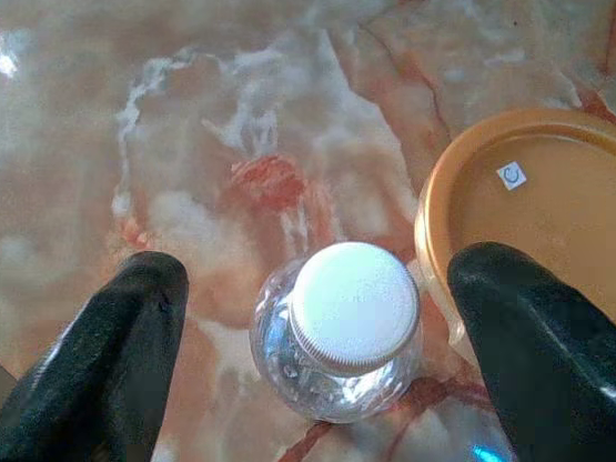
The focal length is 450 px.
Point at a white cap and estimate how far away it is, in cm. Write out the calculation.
Pixel: (354, 307)
Edge pixels: (307, 352), (398, 261)
Size in the image = sqrt((398 - 307)**2 + (352 - 261)**2) = 129 px
Physical size ~ 3.0 cm
Depth = focal length * physical size / size in the image = 450 * 3.0 / 129 = 10.5 cm
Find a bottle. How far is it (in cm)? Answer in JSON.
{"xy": [334, 334], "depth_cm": 10.2}
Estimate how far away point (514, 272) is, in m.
0.08
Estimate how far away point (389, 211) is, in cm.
26.3
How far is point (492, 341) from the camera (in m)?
0.09
